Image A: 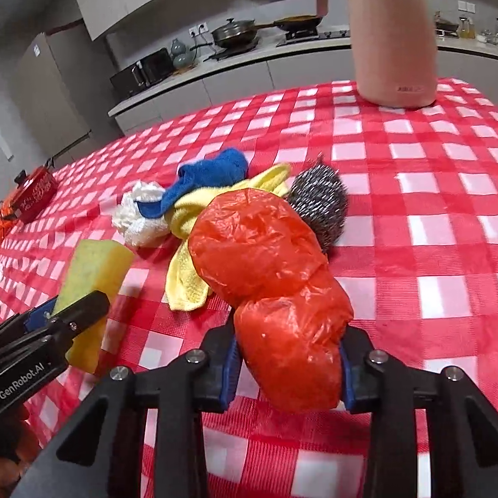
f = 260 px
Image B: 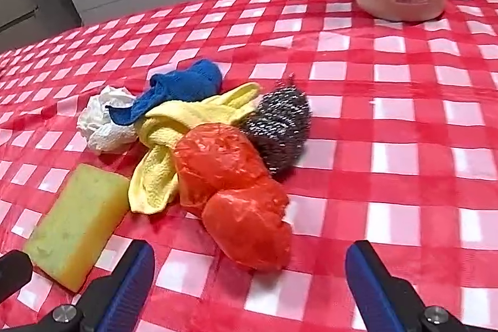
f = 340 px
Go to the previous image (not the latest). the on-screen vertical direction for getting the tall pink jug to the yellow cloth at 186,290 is down
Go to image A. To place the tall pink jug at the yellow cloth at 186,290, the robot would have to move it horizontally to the left in the image.
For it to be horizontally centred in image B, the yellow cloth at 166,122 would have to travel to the right.
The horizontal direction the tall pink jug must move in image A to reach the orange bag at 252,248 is left.
